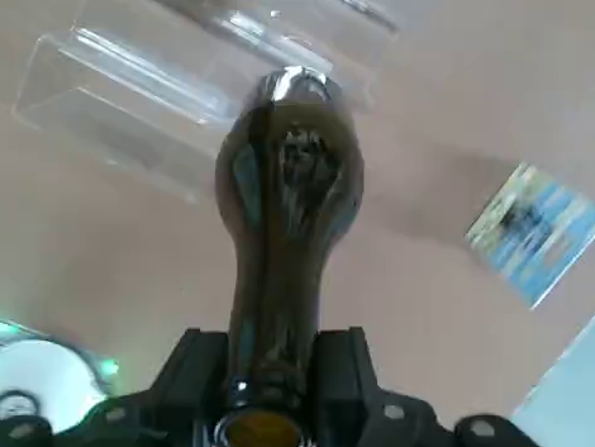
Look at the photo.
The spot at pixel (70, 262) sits 64.0 cm from the camera.
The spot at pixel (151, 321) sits 67.8 cm from the camera.
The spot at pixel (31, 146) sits 57.8 cm from the camera.
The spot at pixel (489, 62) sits 55.9 cm from the camera.
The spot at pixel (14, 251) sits 63.0 cm from the camera.
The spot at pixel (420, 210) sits 62.9 cm from the camera.
